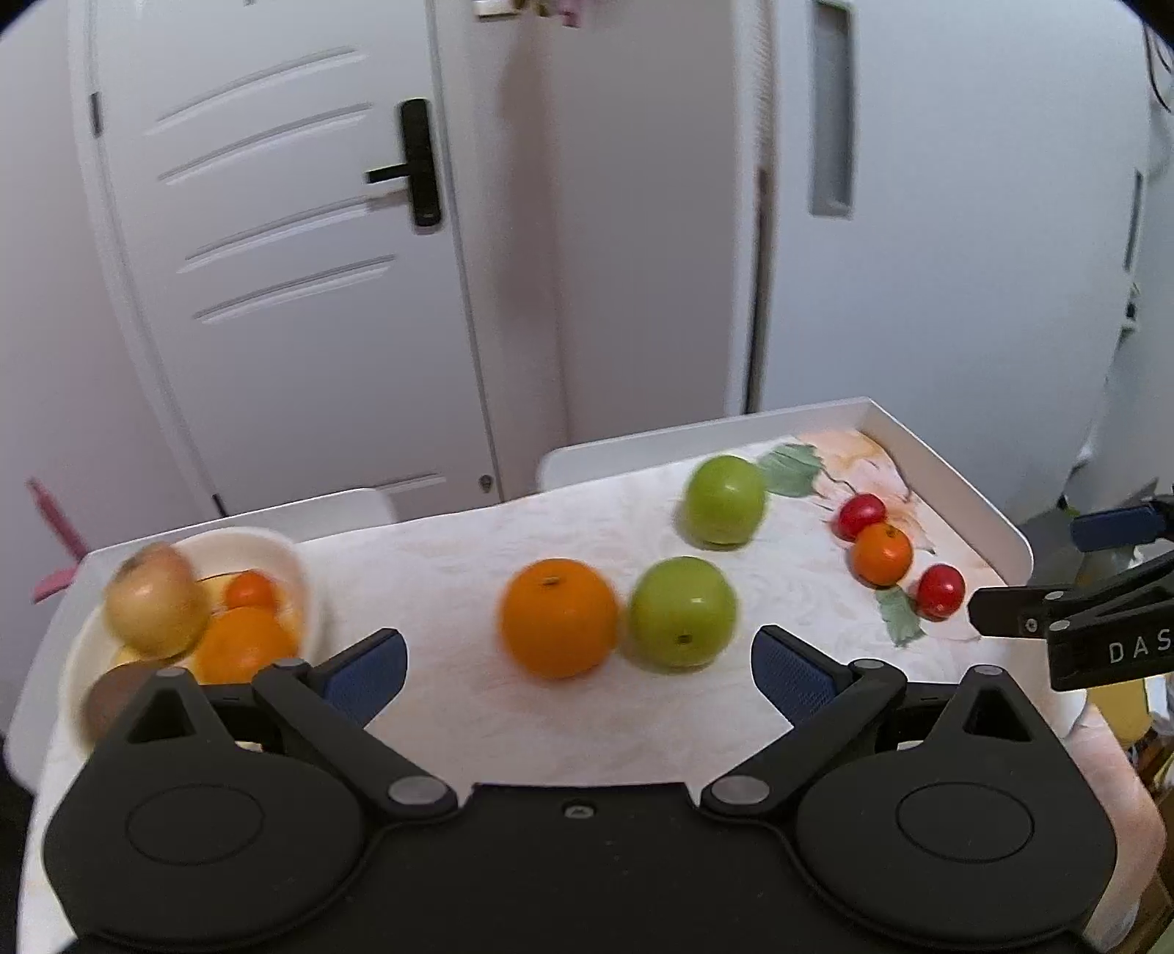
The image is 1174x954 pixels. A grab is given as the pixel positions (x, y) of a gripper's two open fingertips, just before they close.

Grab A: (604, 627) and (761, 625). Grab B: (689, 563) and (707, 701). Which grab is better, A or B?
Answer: B

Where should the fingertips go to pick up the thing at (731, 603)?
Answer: [[619, 583], [756, 669]]

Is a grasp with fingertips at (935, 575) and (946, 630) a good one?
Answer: Yes

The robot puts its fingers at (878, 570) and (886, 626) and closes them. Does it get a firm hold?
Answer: No

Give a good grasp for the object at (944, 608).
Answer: [[898, 592], [971, 608]]

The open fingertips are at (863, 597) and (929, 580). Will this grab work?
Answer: No

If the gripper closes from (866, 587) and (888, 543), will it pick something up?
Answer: Yes

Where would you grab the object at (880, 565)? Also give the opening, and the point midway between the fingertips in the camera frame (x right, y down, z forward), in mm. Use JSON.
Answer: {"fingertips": [[828, 560], [925, 559]], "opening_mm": 71, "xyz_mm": [185, 31, 301]}

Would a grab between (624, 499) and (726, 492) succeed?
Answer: No

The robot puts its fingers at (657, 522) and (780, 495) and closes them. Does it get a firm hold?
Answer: Yes

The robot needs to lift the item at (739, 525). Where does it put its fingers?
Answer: [[671, 513], [774, 509]]

